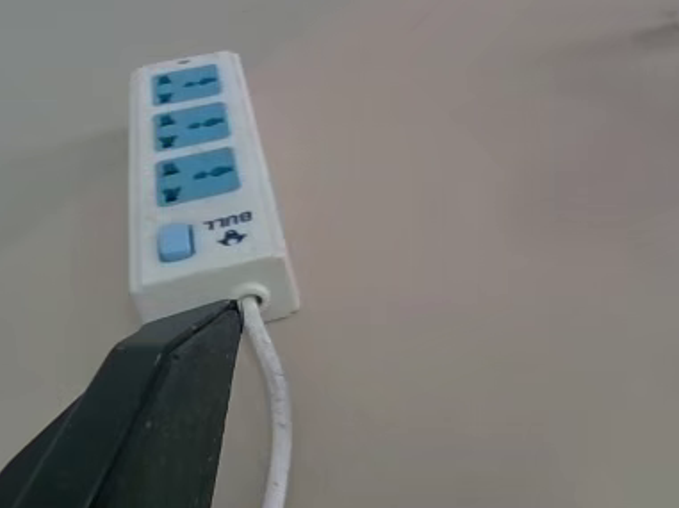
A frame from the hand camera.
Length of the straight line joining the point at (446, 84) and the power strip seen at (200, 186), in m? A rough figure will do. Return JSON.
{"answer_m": 0.17}
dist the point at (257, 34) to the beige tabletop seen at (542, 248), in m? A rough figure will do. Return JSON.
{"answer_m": 0.26}
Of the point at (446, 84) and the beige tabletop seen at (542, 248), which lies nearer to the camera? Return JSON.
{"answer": "beige tabletop seen at (542, 248)"}
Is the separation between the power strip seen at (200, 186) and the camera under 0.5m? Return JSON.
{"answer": true}
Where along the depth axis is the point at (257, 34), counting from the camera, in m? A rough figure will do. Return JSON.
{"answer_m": 0.46}
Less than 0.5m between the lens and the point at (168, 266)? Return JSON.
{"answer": true}
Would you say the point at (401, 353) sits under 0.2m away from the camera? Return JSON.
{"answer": false}
